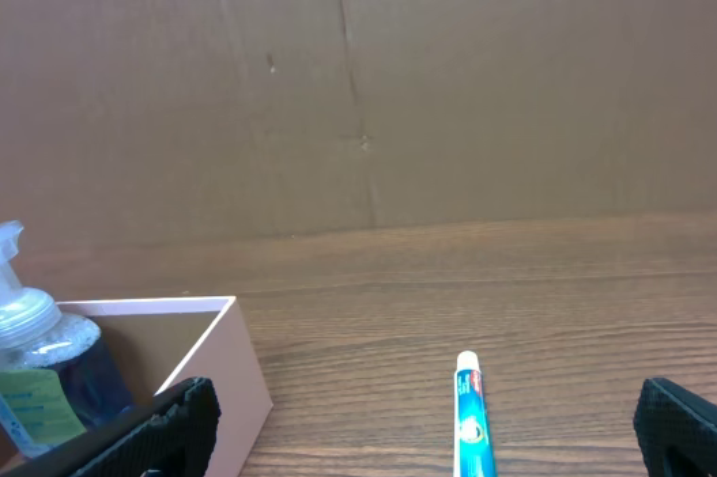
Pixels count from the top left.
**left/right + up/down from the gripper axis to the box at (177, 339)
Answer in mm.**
left 182, then down 129

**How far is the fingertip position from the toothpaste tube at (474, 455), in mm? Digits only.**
206

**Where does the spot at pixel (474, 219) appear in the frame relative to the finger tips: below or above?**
above

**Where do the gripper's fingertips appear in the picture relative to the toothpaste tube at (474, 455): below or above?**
above

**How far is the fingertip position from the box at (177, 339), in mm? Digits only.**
295

